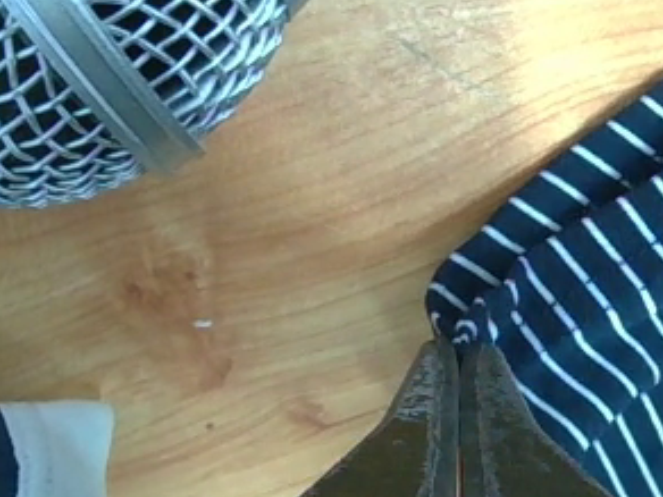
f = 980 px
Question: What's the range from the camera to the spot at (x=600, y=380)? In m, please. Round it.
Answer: 0.18 m

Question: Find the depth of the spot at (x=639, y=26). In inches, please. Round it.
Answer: 6 in

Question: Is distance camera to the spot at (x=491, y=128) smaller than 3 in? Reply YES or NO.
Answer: NO

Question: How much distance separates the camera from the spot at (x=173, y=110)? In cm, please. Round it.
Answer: 9 cm

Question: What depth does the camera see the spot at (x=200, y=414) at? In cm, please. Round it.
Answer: 16 cm

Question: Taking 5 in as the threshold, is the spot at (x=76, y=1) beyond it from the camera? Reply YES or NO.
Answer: NO

